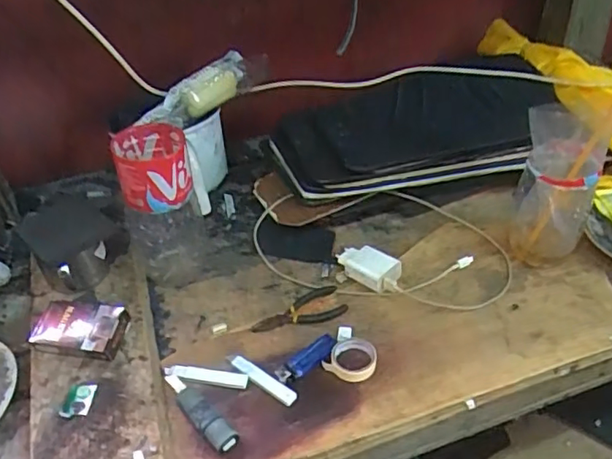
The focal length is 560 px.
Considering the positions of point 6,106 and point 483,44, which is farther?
point 483,44

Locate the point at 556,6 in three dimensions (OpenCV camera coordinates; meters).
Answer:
(0.430, -0.383, 0.966)

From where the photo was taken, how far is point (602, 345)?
0.625m

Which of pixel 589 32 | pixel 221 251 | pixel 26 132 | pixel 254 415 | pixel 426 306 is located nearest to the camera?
pixel 254 415

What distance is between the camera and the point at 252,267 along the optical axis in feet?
2.420

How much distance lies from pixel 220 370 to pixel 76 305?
18.8cm

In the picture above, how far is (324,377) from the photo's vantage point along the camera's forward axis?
0.611m

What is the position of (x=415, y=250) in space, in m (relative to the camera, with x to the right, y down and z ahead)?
(0.147, 0.028, 0.758)

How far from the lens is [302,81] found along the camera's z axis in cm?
85.5

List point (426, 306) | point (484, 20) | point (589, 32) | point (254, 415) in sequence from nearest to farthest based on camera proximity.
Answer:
point (254, 415)
point (426, 306)
point (589, 32)
point (484, 20)

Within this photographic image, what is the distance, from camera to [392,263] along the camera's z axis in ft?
2.285

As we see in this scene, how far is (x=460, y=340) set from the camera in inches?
25.12

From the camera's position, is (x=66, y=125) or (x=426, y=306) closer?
(x=426, y=306)

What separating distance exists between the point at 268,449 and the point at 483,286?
0.330 meters

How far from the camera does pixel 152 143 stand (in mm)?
657

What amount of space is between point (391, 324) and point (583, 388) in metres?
0.248

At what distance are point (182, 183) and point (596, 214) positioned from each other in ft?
1.825

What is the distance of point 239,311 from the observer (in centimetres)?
68.2

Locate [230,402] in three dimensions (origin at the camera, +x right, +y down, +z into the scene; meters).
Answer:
(-0.079, 0.181, 0.590)

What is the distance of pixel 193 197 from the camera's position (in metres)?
0.711

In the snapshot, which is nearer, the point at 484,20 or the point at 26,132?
the point at 26,132

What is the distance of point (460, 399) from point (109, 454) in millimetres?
351

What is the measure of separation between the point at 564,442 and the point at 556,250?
0.857 m
